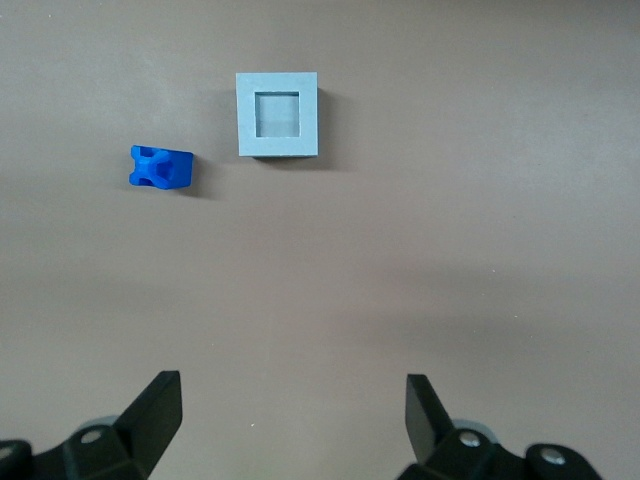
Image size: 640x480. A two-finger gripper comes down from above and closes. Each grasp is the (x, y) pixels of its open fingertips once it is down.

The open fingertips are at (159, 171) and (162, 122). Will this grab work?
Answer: No

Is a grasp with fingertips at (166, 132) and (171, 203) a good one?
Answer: Yes

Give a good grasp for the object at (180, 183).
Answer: [[152, 135], [154, 197]]

